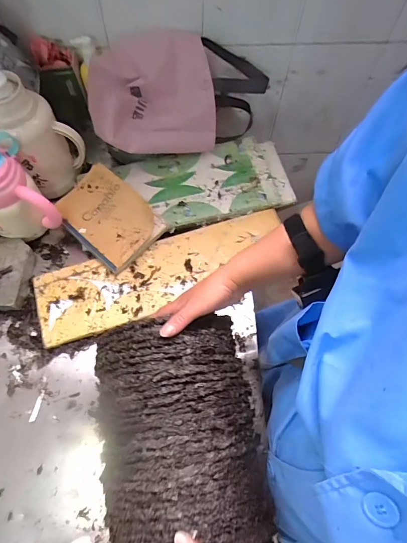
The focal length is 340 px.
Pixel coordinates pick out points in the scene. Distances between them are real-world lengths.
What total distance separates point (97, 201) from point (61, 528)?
579 millimetres

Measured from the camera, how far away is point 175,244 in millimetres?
678

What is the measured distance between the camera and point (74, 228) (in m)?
0.67

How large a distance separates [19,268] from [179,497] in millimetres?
514

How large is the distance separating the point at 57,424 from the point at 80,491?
115mm

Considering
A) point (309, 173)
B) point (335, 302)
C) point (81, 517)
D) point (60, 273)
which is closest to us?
point (335, 302)

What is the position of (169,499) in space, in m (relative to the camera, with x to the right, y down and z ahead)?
(-0.036, 0.241, 0.325)

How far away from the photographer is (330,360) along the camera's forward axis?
0.812ft

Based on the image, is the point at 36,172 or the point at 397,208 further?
the point at 36,172

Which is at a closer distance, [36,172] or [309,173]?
[36,172]

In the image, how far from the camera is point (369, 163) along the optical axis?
0.34m

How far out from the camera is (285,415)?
13.93 inches

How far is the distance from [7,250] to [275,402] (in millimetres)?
577

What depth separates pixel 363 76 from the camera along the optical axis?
2.873ft

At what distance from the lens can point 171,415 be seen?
0.36 meters

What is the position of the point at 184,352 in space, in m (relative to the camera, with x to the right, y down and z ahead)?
(-0.023, 0.100, 0.399)

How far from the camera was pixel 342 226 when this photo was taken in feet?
1.15

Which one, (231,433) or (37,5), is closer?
(231,433)

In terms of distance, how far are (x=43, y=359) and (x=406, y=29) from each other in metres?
0.96

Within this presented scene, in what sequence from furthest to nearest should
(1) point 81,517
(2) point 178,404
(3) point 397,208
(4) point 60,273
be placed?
1. (4) point 60,273
2. (1) point 81,517
3. (2) point 178,404
4. (3) point 397,208

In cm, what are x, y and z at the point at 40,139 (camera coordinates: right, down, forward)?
(-30.0, -23.7, 64.9)

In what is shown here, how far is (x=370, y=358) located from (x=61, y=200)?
26.04 inches

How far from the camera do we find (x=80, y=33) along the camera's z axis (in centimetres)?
73.4
